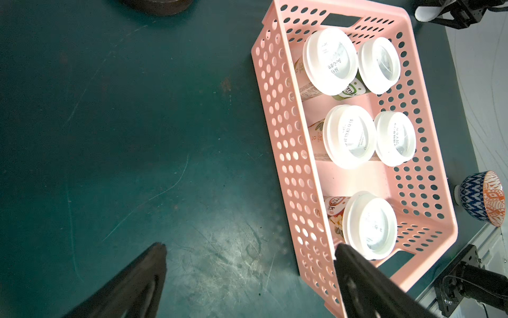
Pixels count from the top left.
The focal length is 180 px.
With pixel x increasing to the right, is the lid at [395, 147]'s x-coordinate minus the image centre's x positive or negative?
Positive.
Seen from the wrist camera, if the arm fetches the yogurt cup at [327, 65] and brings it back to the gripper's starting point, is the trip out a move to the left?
No.
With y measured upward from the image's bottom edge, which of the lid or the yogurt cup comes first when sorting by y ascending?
The lid.
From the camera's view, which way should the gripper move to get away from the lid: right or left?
Left.
